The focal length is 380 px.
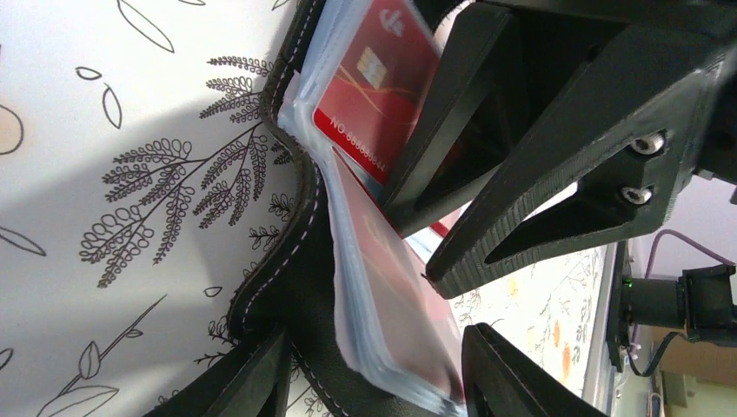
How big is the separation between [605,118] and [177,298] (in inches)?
4.04

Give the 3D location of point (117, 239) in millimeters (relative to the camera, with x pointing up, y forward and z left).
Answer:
(-6, 73, 49)

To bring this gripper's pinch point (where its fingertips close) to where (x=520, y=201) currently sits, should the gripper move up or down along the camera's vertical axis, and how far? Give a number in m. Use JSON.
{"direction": "up", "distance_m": 0.036}

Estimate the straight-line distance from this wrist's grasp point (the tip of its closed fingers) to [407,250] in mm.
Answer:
35

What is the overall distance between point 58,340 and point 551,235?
0.121m

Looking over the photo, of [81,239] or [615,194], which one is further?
[615,194]

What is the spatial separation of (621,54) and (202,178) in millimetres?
101

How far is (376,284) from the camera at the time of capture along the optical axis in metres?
0.089

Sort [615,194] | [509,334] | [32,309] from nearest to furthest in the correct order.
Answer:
[32,309] < [615,194] < [509,334]

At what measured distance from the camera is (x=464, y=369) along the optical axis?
0.302ft

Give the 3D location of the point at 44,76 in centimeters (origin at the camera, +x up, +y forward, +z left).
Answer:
(2.3, 6.6, 5.8)

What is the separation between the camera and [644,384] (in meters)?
0.693

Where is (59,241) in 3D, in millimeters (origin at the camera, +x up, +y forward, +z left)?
(-6, 66, 55)

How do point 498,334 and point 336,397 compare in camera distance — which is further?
point 336,397

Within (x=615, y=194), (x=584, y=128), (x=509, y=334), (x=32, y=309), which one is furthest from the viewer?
(x=509, y=334)

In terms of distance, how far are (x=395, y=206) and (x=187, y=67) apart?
6.8 centimetres

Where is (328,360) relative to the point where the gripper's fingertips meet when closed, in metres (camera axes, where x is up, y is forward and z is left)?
(-0.007, 0.007, 0.013)

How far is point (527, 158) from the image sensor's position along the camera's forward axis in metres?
0.093

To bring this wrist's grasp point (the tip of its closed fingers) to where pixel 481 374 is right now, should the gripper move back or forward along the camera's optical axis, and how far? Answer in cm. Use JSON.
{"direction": "back", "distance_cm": 1.7}

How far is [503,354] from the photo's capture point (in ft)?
0.236

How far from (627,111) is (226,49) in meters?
0.095

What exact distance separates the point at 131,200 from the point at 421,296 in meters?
0.079

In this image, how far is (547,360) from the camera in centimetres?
28.0

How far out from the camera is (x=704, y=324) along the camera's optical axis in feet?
1.420

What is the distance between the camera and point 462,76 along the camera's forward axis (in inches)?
4.48

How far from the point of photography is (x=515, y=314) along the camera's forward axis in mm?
233

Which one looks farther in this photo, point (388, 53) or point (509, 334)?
point (509, 334)
